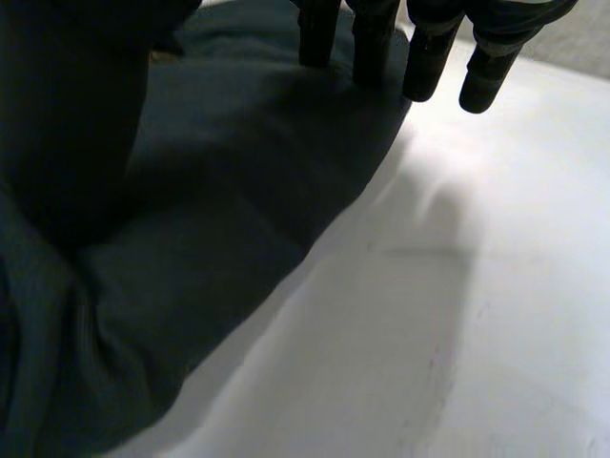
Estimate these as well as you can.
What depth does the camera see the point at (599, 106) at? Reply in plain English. Along the camera's viewing axis, the point at (599, 106) is 37.9 cm out.
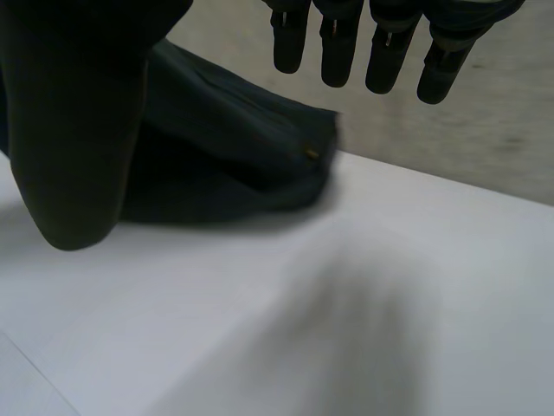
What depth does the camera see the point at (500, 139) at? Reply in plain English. Along the camera's viewing axis, the point at (500, 139) is 49.0 cm out.
